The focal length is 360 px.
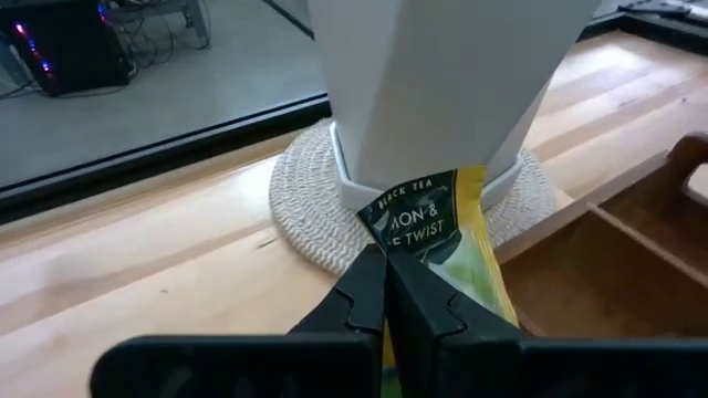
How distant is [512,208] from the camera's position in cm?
23.3

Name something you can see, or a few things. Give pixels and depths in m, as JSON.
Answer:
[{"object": "round woven mat", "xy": [304, 205], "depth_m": 0.237}, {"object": "yellow-green tea sachet", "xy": [437, 237], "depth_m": 0.113}]

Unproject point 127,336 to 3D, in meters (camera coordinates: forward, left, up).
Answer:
(0.182, 0.117, -0.069)

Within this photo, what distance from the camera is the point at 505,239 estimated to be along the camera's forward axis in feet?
0.70

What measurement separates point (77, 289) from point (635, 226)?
0.33m

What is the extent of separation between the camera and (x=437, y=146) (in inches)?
6.90

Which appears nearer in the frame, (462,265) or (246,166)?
(462,265)

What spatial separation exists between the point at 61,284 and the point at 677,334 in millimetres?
316

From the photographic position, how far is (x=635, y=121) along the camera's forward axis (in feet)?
1.04

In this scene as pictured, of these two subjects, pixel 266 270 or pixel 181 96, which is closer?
pixel 266 270

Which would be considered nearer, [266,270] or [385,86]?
[385,86]

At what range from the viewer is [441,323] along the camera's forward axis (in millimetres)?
62

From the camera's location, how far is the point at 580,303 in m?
0.18

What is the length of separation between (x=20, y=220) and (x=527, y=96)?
320 mm

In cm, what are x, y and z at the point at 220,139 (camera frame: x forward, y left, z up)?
(28.8, 10.9, 5.0)

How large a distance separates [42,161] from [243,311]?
80.38 inches

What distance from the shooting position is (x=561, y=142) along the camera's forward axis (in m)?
0.30

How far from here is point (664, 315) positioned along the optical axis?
15.9cm
